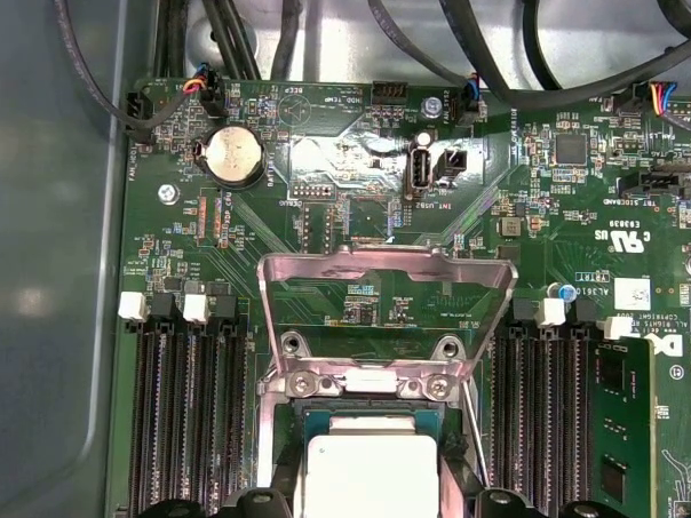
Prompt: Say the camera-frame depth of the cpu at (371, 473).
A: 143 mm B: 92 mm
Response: A

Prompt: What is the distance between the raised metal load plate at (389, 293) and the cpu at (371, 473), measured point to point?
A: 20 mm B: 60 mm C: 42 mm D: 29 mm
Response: B

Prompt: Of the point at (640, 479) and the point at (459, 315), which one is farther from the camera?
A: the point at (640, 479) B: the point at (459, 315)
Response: B

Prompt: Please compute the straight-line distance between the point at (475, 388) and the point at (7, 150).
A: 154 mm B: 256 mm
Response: A

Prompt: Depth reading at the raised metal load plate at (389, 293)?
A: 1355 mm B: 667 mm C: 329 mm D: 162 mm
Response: D

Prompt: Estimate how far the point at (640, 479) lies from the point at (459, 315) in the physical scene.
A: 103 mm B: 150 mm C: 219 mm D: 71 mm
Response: D

